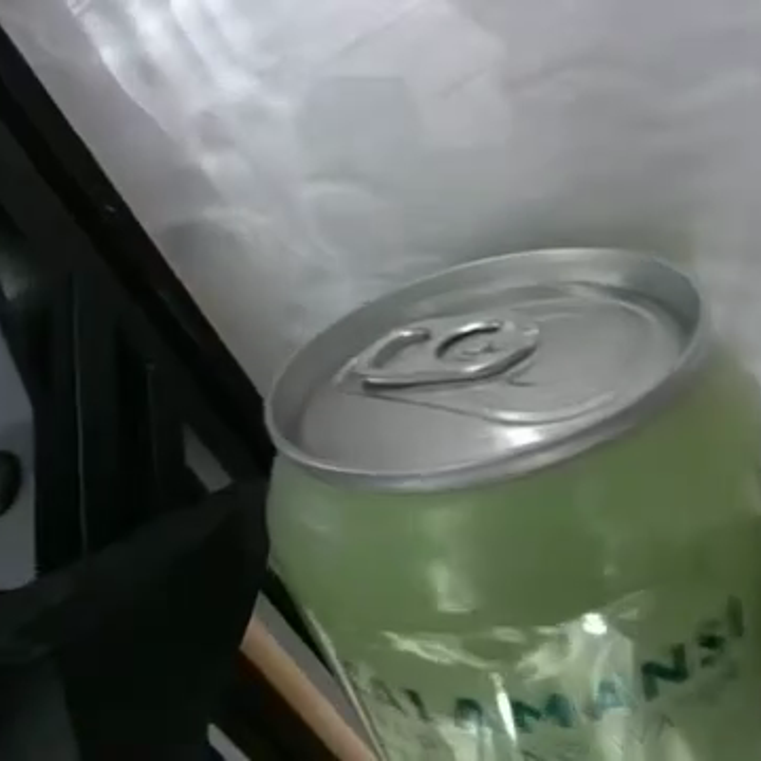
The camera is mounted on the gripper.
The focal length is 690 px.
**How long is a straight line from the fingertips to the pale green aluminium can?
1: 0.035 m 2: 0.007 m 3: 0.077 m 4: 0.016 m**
1: 0.035 m

